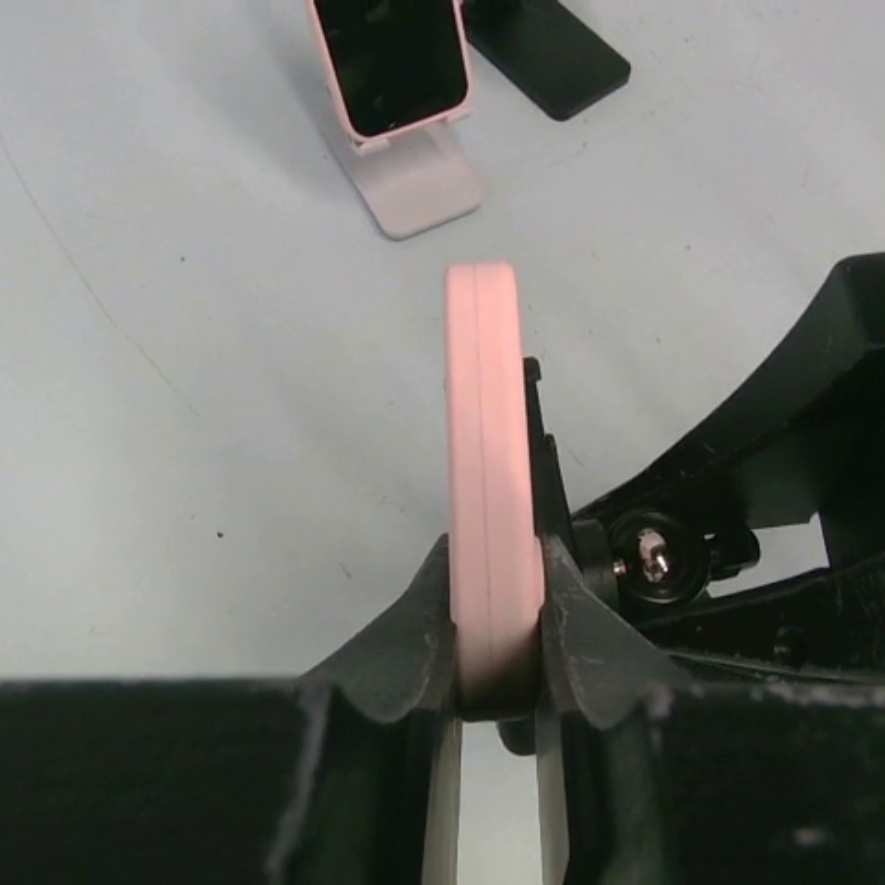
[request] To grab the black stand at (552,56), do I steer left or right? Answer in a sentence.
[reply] The lateral correction needed for the black stand at (552,56) is to the right.
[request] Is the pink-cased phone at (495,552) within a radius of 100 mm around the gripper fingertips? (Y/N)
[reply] Y
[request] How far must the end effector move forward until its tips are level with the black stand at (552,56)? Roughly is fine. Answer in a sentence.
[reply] Along the tool axis, the black stand at (552,56) sits beyond the tool tip by 42 cm.
